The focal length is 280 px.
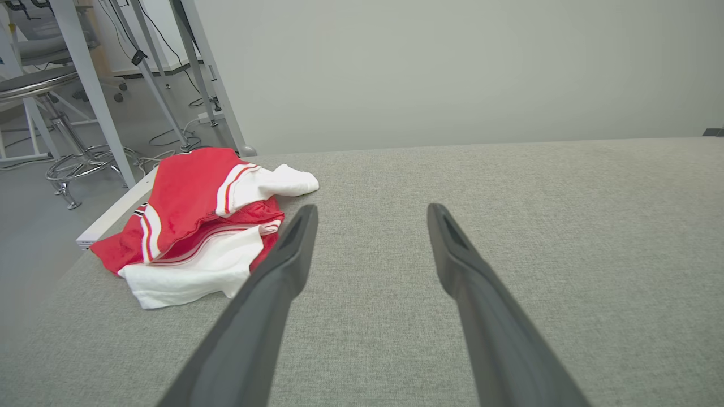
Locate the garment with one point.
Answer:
(197,226)

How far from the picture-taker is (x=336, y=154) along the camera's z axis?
469 millimetres

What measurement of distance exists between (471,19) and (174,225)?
595 mm

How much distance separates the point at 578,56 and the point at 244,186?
667 millimetres

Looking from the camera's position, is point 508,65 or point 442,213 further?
point 508,65

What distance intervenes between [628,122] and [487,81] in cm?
34.8

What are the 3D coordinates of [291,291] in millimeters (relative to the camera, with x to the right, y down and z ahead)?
(-20, 28, 78)

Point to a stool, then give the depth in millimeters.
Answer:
(68, 164), 1130 millimeters

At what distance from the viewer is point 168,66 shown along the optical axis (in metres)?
2.54

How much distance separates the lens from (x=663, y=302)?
21.2 cm

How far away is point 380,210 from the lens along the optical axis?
32.6cm

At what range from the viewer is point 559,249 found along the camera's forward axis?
260 mm

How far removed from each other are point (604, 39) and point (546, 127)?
194mm

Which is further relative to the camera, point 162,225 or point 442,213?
point 162,225

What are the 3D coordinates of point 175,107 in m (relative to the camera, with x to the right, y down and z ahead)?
(-1.302, -0.611, 1.912)

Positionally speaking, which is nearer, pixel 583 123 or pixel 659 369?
pixel 659 369

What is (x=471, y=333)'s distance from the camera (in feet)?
0.22

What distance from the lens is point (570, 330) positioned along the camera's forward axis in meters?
0.20

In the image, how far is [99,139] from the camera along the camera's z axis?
1589 mm
